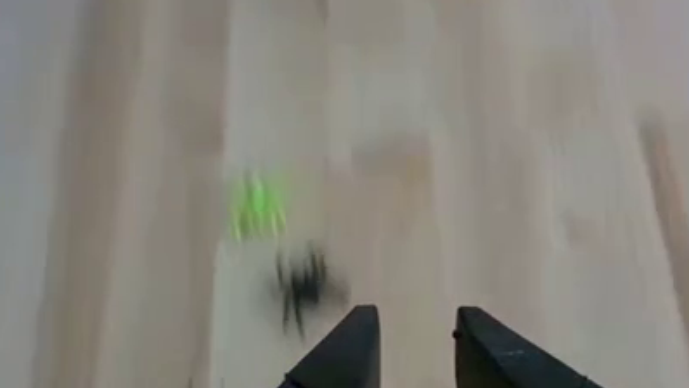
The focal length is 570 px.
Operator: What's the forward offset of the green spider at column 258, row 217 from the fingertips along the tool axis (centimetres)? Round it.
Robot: 13 cm
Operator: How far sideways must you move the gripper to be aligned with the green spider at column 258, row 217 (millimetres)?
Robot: left by 58 mm
